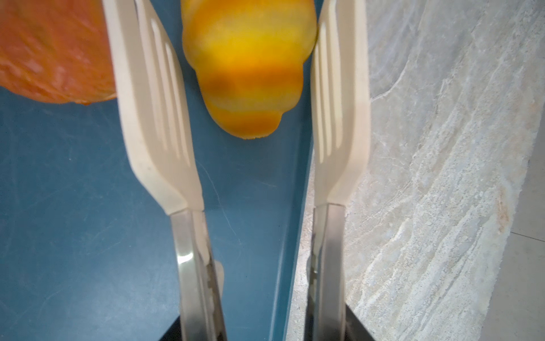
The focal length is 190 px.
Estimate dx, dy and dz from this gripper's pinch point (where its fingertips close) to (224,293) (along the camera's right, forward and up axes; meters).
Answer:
(-0.028, 0.052, -0.028)

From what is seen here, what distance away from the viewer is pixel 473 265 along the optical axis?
0.229 metres

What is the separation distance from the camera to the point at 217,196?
0.432 feet

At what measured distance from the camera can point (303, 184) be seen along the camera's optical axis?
14.1cm

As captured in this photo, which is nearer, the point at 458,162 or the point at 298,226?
the point at 298,226

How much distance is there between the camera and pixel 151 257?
0.418 ft

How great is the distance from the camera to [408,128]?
0.171 meters

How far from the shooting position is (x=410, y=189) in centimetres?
18.3

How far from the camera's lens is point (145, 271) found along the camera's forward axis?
0.420 feet

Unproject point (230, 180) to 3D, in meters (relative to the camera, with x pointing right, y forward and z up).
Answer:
(-0.022, 0.132, 0.002)

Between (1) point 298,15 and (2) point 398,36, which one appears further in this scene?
(2) point 398,36

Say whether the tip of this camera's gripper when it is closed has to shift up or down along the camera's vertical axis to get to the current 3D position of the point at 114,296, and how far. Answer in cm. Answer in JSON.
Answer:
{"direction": "down", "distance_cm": 1.8}

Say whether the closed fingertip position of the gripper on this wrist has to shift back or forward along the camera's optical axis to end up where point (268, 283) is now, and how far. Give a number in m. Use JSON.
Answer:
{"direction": "forward", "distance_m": 0.060}

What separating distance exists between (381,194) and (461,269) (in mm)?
159

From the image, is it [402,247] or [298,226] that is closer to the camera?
[298,226]

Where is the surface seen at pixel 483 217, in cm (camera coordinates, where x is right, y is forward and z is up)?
(25.2, 21.8, -3.5)

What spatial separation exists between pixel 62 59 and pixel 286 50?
9.5 cm

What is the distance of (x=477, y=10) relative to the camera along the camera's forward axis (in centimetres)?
16.8

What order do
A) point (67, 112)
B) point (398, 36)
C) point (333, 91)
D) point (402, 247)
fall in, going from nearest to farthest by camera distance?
1. point (333, 91)
2. point (67, 112)
3. point (398, 36)
4. point (402, 247)

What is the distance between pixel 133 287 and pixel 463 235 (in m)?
0.325

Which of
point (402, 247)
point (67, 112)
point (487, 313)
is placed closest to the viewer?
point (67, 112)

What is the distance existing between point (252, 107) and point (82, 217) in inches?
4.59

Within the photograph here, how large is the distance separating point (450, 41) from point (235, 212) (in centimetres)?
22.9

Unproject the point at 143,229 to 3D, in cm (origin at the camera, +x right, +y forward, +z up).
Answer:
(-7.7, 12.3, -2.7)

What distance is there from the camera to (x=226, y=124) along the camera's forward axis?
107 millimetres

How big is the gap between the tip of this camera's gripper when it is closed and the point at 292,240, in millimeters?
59

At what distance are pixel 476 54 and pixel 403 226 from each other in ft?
0.529
